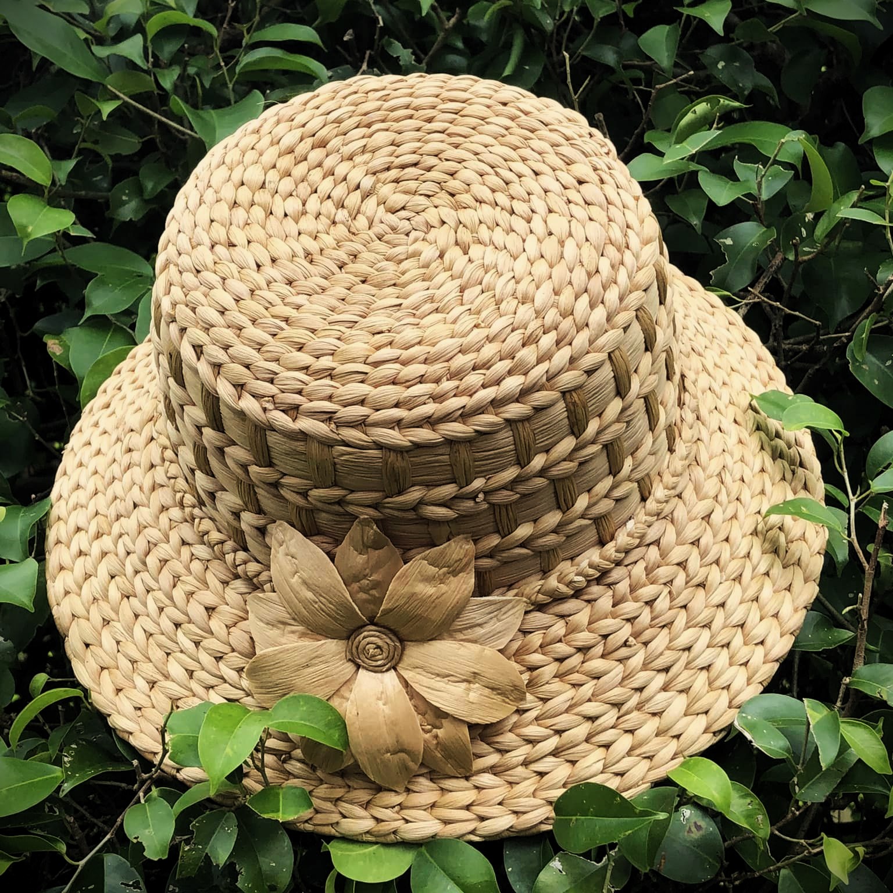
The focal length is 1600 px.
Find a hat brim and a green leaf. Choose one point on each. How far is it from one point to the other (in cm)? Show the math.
Hat brim: pixel (571, 650), depth ~ 67.1 cm
Green leaf: pixel (596, 817), depth ~ 63.1 cm
Offset across the image ~ 6.1 cm
Depth offset = 67.1 - 63.1 = 4.0 cm
Straight-line distance = sqrt(offset across the image**2 + depth offset**2) = sqrt(6.1**2 + 4.0**2) = 7.3 cm
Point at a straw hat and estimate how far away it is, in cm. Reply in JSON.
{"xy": [432, 471], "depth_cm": 62.1}
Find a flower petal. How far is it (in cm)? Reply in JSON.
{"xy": [463, 679], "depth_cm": 65.3}
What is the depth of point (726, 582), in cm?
69.2
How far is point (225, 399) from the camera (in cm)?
62.6
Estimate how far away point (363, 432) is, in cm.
61.2
